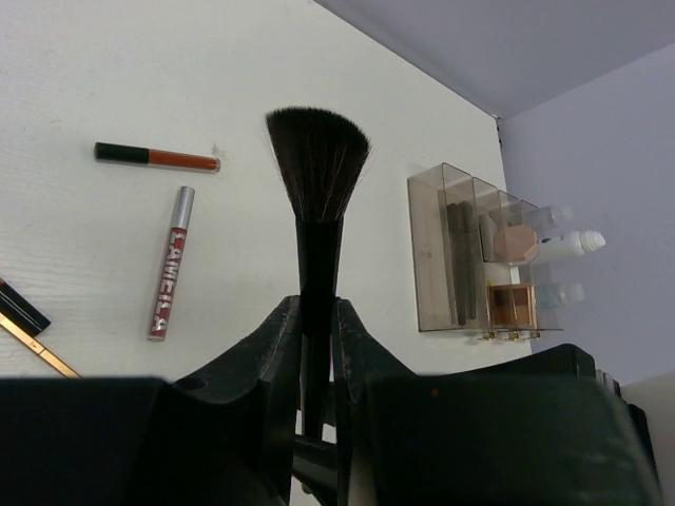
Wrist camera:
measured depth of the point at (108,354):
30cm.
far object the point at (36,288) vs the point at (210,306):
The point at (210,306).
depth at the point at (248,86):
43cm.
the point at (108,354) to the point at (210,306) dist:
9cm.
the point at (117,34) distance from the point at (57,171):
14cm.
